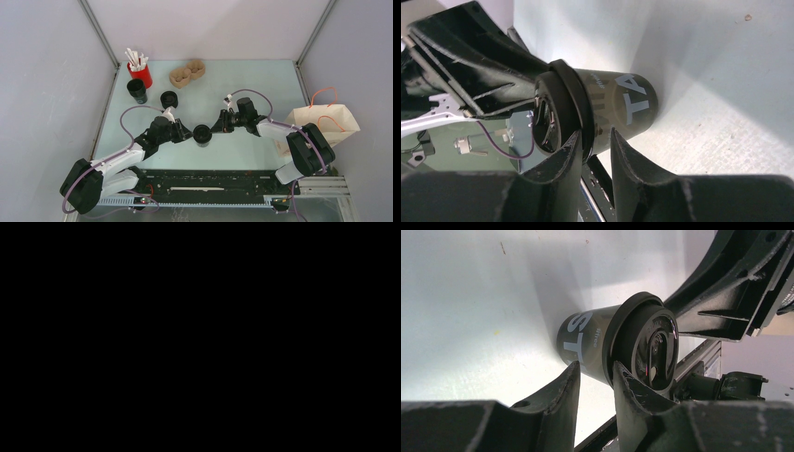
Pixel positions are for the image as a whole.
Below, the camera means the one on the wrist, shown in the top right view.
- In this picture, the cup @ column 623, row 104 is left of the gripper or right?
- right
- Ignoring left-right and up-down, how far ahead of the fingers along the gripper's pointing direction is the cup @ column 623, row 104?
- 0.029 m
